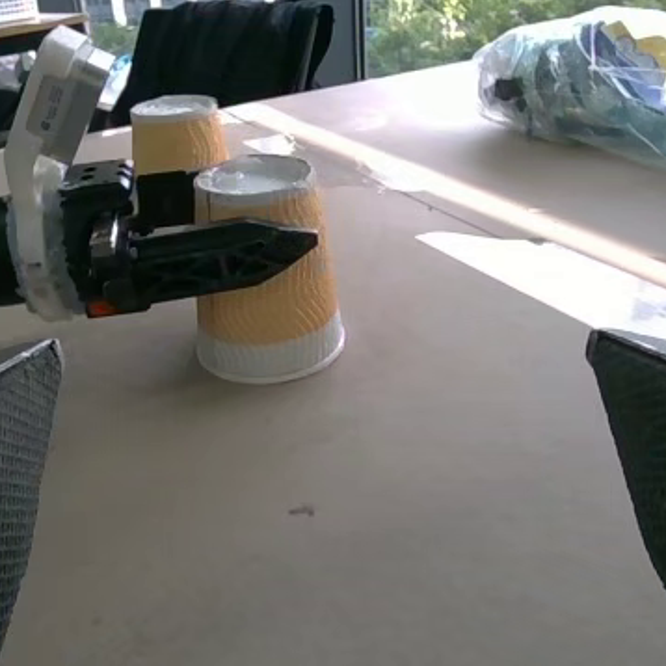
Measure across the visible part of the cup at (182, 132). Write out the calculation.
Physical span ≈ 5.5 cm
Edge pixels: (133, 138), (221, 128)
Span in pixels = √((221 − 133)² + (138 − 128)²) = 89 px
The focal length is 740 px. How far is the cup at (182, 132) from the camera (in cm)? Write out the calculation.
Distance from the camera = focal length × physical span / span in pixels = 740 × 5.5 / 89 = 45.7 cm
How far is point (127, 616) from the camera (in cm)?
22.1
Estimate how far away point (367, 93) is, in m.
0.804
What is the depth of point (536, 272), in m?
0.393
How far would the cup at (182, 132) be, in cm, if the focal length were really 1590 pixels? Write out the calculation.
Distance from the camera = focal length × physical span / span in pixels = 1590 × 5.5 / 89 = 98.3 cm
